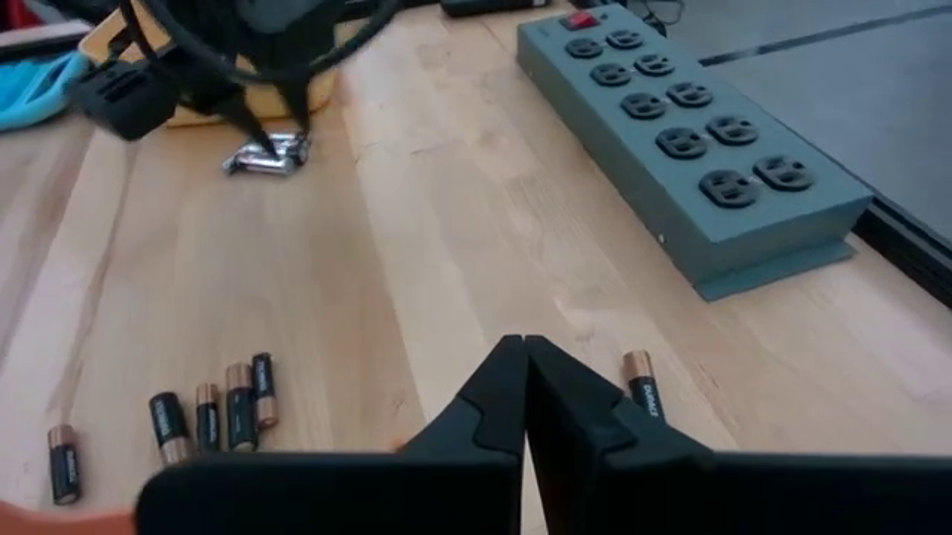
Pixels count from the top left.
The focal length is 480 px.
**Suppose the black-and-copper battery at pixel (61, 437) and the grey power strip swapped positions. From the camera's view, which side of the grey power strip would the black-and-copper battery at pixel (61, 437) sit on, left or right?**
right

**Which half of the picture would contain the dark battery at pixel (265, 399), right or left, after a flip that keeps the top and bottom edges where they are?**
right

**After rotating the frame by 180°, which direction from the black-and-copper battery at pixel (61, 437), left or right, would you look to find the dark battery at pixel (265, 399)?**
left

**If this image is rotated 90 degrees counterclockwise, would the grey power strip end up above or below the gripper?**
above

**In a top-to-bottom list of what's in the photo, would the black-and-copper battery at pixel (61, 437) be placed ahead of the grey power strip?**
no

